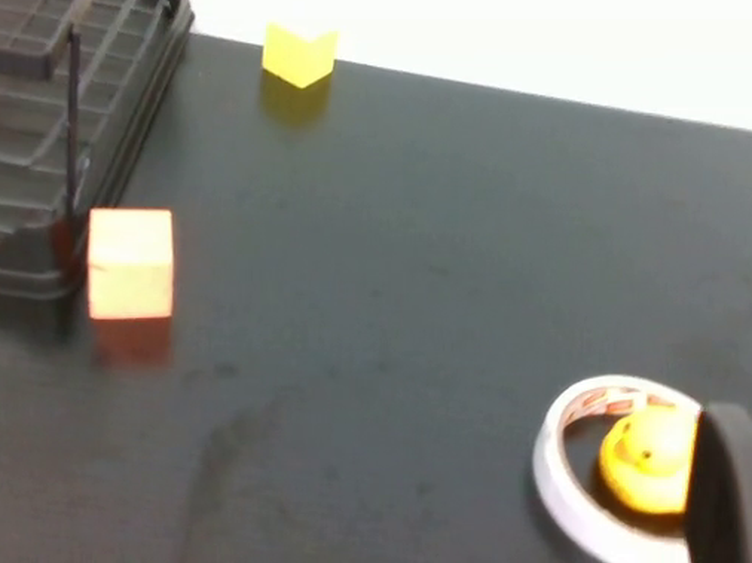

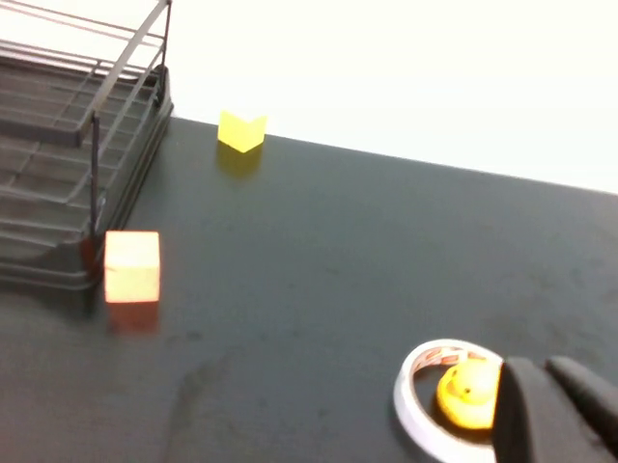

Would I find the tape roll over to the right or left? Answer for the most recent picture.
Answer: right
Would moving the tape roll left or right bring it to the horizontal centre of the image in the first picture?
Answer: left
